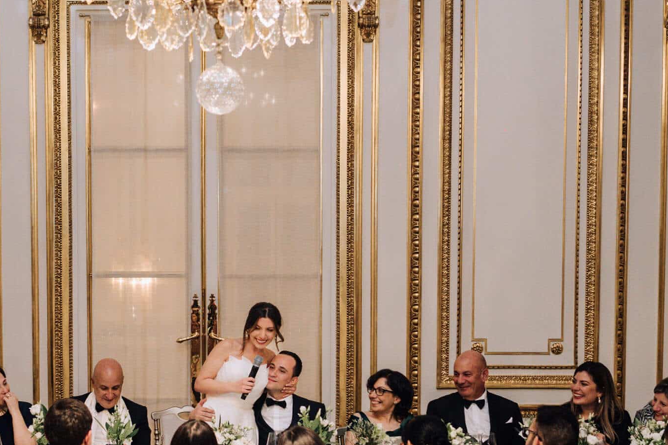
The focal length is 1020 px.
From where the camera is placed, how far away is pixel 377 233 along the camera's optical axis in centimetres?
682

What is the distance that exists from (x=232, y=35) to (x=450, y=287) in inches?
101

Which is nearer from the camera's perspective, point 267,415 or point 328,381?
point 267,415

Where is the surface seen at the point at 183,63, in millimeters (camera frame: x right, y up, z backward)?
(-1007, 1067, -6836)

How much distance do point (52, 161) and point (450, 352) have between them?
293 cm

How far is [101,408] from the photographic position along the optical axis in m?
5.64

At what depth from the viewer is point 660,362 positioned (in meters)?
6.97

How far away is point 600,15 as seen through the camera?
6.91 meters

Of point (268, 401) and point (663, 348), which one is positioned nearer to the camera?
point (268, 401)

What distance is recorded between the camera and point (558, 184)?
6.91 meters

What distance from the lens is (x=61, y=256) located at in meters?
6.65

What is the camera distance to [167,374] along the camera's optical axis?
6.79 meters

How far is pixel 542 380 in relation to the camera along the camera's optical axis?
6.88 meters

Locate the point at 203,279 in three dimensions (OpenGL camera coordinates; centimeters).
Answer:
(-88, -39, -682)

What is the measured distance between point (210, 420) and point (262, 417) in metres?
0.53

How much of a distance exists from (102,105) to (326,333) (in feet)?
7.02

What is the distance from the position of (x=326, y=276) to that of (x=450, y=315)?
2.83 ft

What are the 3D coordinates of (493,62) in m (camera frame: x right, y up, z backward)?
(1.03, 1.04, -6.88)

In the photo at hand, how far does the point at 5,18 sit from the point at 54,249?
155cm

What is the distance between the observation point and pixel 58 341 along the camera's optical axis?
6.63 m
